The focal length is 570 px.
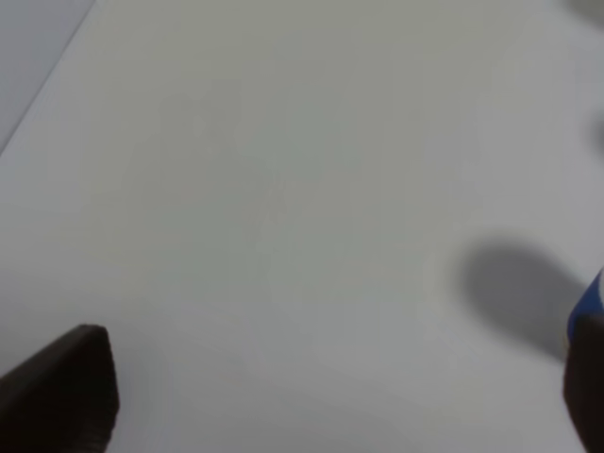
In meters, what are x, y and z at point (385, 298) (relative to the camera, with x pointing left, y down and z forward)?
(-0.056, 0.050, 0.380)

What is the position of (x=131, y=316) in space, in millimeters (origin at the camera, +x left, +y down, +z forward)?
(106, 58, 360)

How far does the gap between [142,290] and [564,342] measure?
271mm

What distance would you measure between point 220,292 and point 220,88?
0.672 feet

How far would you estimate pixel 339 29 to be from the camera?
55.5 centimetres

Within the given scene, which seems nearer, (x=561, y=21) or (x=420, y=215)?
(x=420, y=215)

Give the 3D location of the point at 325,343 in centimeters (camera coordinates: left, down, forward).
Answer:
(-1.5, 7.4, 35.7)

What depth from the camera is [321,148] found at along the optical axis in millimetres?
463

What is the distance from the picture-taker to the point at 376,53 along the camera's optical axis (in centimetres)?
53.6

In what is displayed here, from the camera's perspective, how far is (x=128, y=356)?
343 mm

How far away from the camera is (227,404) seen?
32.8cm

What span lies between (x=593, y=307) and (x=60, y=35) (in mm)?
467

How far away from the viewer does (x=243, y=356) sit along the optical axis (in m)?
0.347

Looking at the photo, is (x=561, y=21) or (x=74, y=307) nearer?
(x=74, y=307)

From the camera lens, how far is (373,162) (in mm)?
457

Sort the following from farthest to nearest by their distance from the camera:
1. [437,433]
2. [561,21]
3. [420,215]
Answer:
[561,21] → [420,215] → [437,433]

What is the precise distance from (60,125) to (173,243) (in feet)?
0.515

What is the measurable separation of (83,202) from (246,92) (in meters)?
0.167

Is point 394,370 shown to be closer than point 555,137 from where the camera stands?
Yes

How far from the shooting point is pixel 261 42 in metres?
0.533

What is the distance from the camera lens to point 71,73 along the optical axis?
50.5 cm

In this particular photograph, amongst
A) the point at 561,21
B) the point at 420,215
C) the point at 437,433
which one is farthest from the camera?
the point at 561,21

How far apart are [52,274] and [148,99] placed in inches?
7.11
